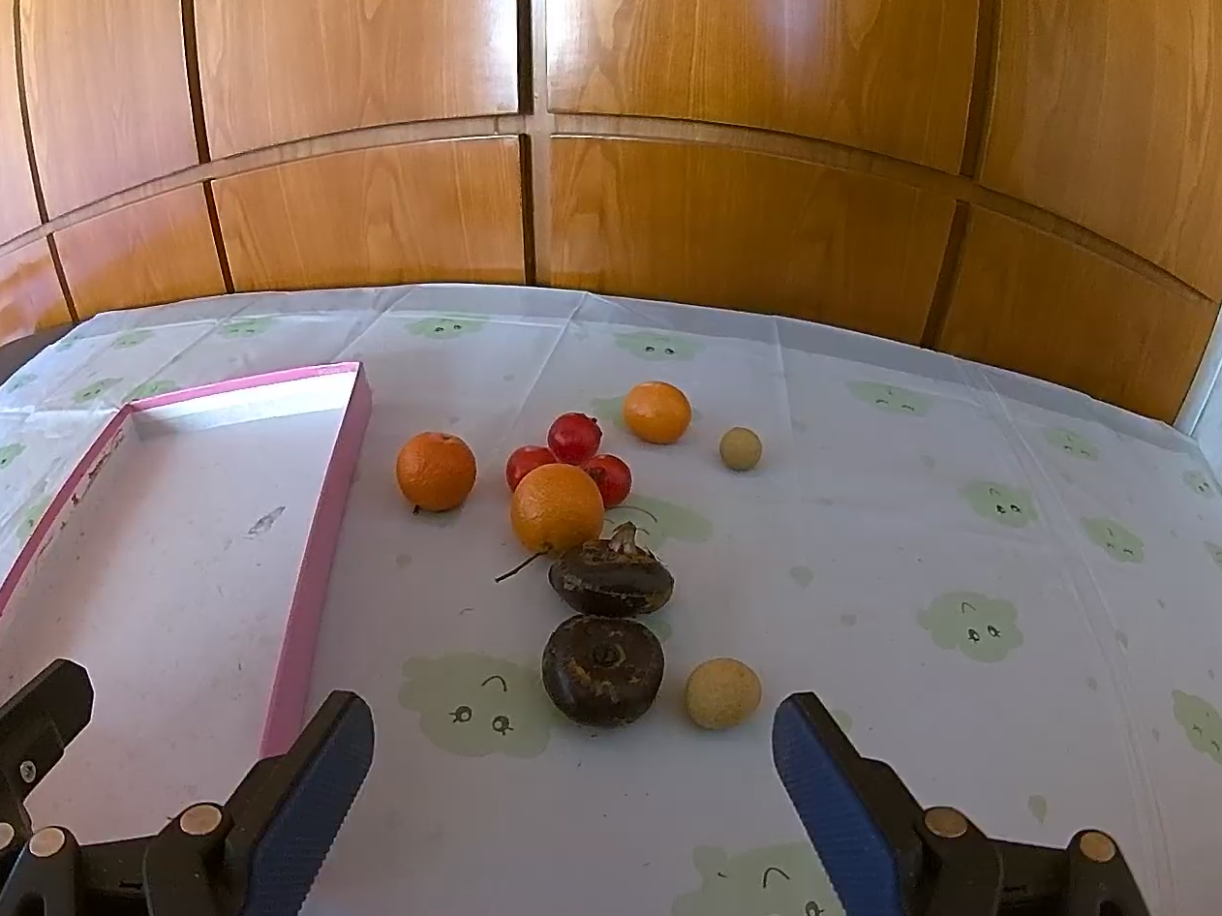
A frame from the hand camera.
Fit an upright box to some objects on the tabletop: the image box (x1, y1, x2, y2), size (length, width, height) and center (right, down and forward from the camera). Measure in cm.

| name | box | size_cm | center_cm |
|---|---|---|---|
| dark brown water chestnut | [541, 615, 664, 726] | [4.1, 3.8, 2.5] | [-0.2, 7.8, 19.9] |
| dark brown water chestnut | [549, 522, 674, 617] | [4.1, 3.3, 2.9] | [0.0, 5.3, 22.9] |

